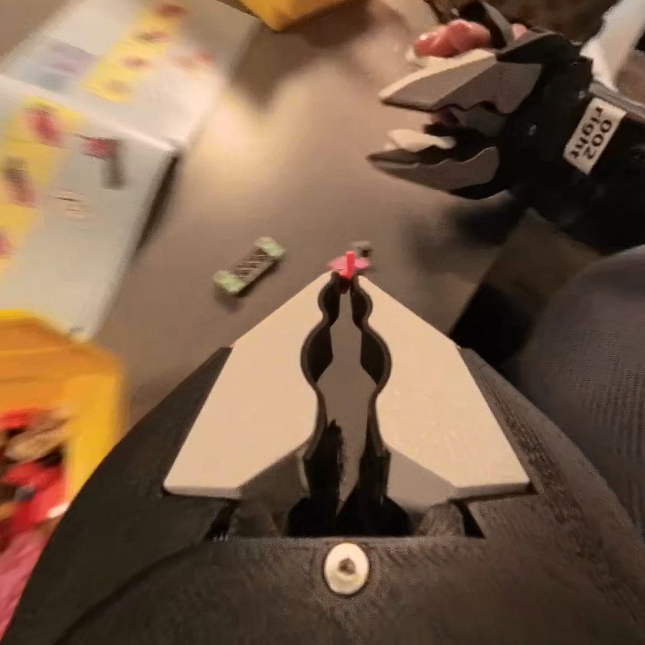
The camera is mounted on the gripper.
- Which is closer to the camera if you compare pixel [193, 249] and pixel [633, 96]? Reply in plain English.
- Between pixel [193, 249] and pixel [633, 96], the one that comes first in depth is pixel [193, 249].
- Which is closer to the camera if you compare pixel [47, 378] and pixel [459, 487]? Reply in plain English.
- Between pixel [47, 378] and pixel [459, 487], the one that comes first in depth is pixel [459, 487].
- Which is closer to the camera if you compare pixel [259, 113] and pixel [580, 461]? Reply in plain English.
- Between pixel [259, 113] and pixel [580, 461], the one that comes first in depth is pixel [580, 461].
